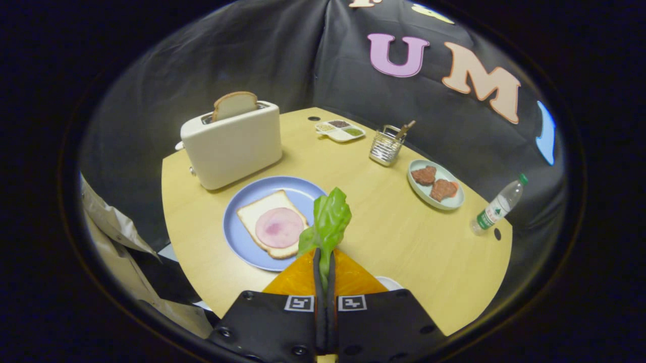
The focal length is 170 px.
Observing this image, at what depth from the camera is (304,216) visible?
0.910ft

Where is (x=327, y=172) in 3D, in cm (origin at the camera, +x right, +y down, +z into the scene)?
(0.1, -4.5, 41.9)

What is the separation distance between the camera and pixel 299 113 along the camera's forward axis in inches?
28.12

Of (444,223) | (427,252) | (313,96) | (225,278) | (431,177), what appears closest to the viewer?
(225,278)

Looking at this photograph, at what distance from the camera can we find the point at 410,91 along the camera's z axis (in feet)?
1.70

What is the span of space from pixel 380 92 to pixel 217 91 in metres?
0.75

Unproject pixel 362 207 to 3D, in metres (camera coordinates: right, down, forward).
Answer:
(0.075, 0.050, 0.348)

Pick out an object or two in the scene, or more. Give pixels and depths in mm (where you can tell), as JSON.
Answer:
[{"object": "pale green plate", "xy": [456, 202], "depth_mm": 364}, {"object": "small divided dish", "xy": [340, 129], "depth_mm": 569}, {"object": "leafy greens", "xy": [328, 219]}, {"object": "white tray", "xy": [391, 282], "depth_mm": 218}, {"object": "cream toaster", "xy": [234, 146], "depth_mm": 286}, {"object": "blue plate", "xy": [239, 236], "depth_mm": 243}]

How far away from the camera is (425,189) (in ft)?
1.33

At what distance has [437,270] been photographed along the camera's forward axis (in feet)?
0.79

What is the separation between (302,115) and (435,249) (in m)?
0.77

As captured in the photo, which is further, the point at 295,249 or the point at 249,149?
the point at 249,149

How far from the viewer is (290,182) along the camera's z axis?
33.4cm

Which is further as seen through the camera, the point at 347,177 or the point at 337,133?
the point at 337,133

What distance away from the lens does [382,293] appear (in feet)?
0.21

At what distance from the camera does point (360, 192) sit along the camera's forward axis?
38.0cm

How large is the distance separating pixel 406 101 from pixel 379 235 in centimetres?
64.3

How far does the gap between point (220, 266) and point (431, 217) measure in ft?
1.52
